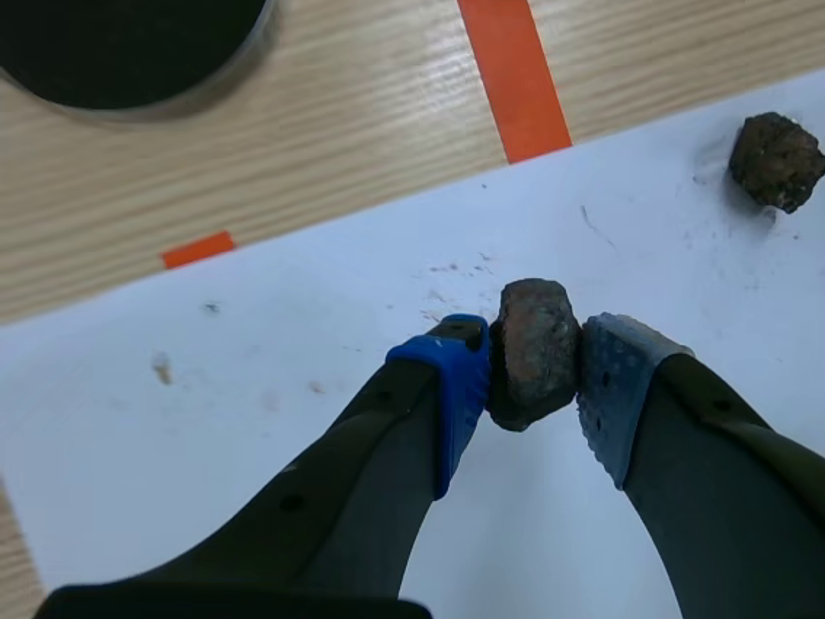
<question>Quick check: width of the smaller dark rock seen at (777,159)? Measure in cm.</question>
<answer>2.6</answer>
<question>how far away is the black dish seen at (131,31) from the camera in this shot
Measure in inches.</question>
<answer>5.8</answer>
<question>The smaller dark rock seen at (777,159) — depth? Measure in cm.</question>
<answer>15.8</answer>
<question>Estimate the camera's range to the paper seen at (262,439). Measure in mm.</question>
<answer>161</answer>
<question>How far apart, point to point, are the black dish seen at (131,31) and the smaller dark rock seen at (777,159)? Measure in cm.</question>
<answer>17.7</answer>
